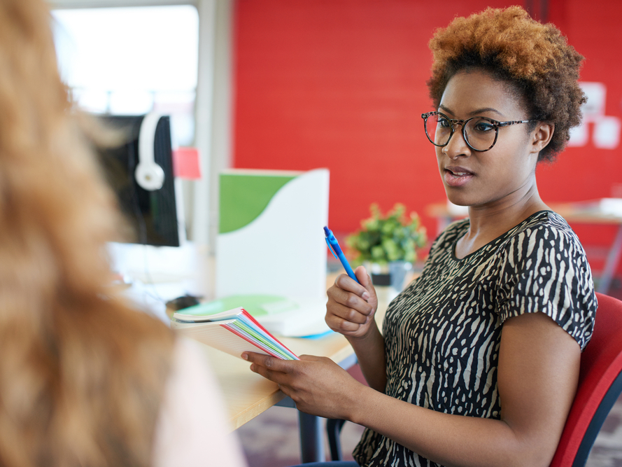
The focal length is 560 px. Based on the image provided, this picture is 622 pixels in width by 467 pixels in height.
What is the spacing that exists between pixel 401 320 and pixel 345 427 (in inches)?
65.6

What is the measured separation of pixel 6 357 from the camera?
37 centimetres

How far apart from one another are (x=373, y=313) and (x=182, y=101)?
17.8 feet

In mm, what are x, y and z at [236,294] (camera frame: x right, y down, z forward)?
(-218, 177, 1627)

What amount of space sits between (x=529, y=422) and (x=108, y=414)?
0.62 m

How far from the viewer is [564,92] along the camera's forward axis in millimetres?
1017

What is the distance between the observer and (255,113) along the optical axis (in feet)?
20.1

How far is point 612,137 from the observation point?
5355mm

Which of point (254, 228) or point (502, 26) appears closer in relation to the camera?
point (502, 26)

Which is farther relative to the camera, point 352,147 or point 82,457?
point 352,147

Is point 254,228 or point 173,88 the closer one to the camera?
point 254,228

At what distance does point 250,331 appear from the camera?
857 millimetres

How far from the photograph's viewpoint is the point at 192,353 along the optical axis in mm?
442

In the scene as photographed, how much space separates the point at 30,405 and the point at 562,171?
574 centimetres

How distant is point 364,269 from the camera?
1010 millimetres

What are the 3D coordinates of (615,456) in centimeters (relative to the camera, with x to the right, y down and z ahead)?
(123, 90, 227)

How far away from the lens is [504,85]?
1.00 meters

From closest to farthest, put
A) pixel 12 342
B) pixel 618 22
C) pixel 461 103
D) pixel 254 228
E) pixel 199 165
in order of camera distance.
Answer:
pixel 12 342
pixel 461 103
pixel 254 228
pixel 199 165
pixel 618 22

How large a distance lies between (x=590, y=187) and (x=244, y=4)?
158 inches

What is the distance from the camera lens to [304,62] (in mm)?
5953

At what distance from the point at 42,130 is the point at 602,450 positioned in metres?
2.57

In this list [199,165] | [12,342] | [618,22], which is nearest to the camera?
[12,342]

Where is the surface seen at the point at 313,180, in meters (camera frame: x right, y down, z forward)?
(0.01, -0.15, 1.61)
